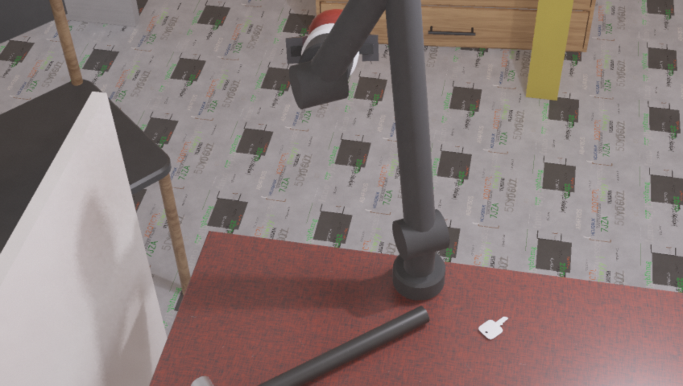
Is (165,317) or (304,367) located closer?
(304,367)

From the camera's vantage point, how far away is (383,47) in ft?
10.831

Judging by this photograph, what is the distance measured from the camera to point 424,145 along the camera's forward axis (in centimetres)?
126.7

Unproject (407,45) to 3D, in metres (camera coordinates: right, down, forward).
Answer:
(0.076, -0.172, 1.188)

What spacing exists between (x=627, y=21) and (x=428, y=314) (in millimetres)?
2291

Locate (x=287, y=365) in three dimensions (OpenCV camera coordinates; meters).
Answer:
(-0.070, 0.226, 1.336)

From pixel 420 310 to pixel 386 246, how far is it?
1.340 meters

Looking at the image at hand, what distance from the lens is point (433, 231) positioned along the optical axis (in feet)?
4.377

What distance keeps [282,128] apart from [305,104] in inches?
70.88

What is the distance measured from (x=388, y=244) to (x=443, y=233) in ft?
4.498

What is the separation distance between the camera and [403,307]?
1.398m

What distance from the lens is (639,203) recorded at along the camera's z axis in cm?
279.0

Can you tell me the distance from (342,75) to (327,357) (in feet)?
1.191

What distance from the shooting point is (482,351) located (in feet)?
4.411

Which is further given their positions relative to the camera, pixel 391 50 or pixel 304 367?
pixel 304 367

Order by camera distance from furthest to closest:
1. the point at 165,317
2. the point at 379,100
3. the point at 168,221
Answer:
the point at 379,100, the point at 165,317, the point at 168,221

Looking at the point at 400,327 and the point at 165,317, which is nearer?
the point at 400,327

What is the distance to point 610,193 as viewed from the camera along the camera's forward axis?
2.818 meters

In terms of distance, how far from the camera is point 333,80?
1.241 meters

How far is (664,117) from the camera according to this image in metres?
3.031

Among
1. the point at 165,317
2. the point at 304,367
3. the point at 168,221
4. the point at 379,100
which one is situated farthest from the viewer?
the point at 379,100

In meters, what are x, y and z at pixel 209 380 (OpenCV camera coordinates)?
(-0.168, 0.239, 1.296)

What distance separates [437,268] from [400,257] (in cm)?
5.4
